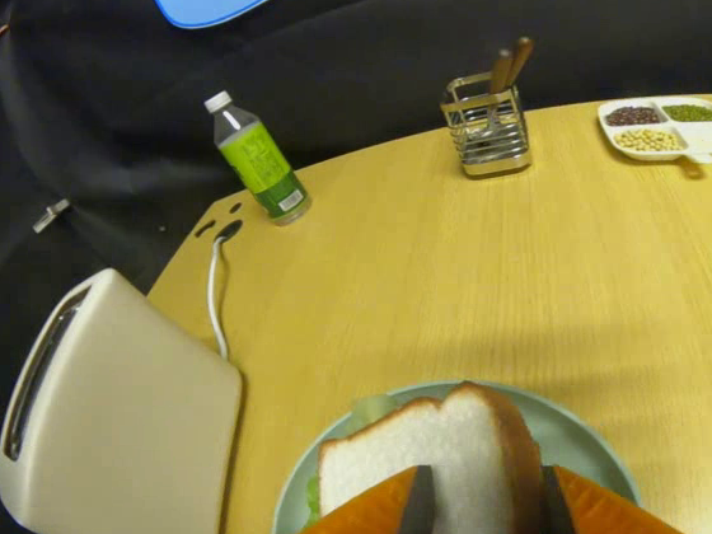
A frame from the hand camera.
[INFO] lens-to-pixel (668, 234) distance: 25.9 cm
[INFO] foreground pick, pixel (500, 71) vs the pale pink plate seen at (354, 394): Not in view
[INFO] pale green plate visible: True
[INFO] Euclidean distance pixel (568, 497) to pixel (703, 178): 36.7 cm
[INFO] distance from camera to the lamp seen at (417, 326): Not found
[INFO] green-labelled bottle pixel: (260, 160)
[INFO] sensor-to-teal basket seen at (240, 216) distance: Not in frame
